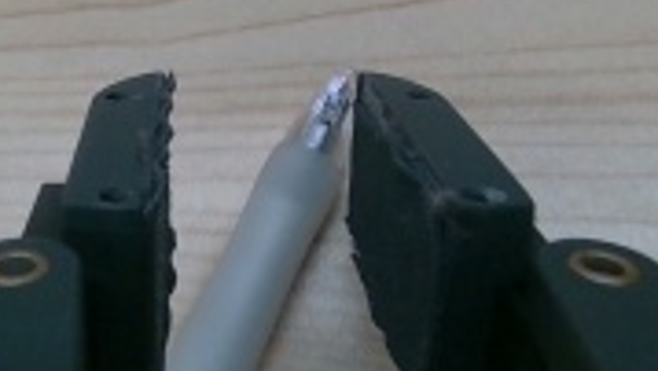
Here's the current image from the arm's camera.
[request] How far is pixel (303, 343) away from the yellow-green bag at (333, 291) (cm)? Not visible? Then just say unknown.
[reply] unknown
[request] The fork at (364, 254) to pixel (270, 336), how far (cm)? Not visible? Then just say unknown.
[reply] unknown
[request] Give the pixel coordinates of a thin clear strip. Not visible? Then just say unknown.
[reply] unknown
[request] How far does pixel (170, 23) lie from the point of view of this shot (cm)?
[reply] 14.0 cm
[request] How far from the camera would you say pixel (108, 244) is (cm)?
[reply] 7.3 cm
